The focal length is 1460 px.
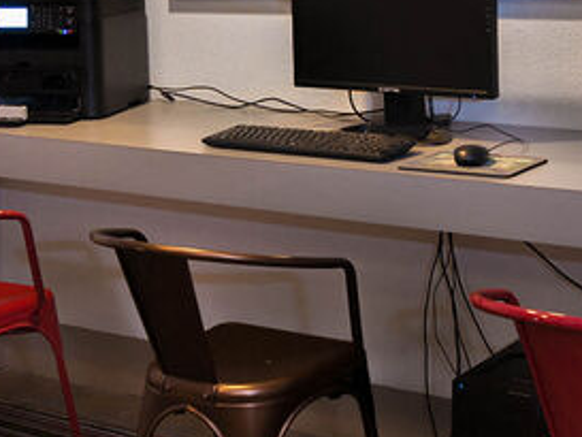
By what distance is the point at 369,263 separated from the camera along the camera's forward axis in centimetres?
339

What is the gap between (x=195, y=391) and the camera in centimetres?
253

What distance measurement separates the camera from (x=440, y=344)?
3.33 meters

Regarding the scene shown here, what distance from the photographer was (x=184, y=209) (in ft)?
12.1

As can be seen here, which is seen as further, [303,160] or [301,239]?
[301,239]

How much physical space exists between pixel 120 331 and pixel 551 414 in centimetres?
199

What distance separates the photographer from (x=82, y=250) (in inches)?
154

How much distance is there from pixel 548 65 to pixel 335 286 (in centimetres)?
76

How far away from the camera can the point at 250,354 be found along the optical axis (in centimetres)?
266

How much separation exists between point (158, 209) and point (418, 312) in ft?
2.55

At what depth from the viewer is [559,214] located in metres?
2.52

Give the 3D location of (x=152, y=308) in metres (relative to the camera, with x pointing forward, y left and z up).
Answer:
(2.52, 0.24, -0.16)

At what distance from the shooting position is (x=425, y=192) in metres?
2.68

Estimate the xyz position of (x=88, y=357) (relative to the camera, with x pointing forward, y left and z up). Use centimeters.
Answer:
(393, 55, -37)

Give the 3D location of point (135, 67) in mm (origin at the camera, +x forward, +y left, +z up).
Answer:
(3628, 387, 376)

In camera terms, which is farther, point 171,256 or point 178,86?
point 178,86

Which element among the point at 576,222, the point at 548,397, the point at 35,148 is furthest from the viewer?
the point at 35,148

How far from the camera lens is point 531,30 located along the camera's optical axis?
10.1 ft

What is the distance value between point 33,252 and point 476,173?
989 millimetres

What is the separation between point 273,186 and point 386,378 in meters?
0.74

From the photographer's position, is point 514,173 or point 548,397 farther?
point 514,173

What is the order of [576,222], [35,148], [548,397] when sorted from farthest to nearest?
[35,148]
[576,222]
[548,397]

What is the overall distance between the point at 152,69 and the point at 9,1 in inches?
17.3
